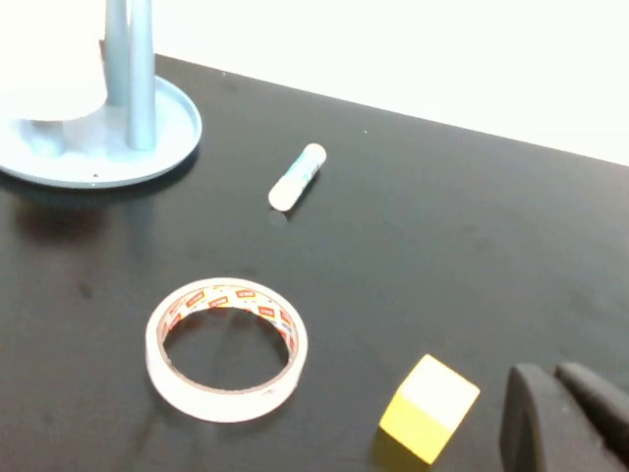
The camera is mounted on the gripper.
[INFO] length estimate for the yellow block (m): 0.048
